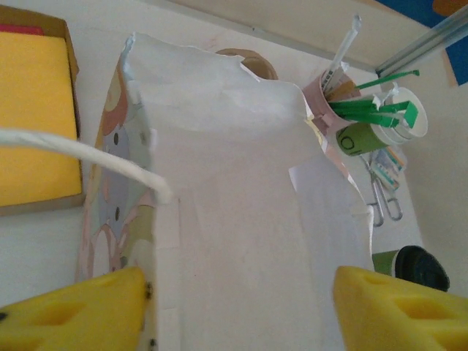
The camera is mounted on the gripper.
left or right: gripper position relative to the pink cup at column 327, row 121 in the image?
left

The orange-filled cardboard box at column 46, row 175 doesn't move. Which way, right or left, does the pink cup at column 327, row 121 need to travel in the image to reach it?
left

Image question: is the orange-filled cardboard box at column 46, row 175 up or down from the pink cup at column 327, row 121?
down

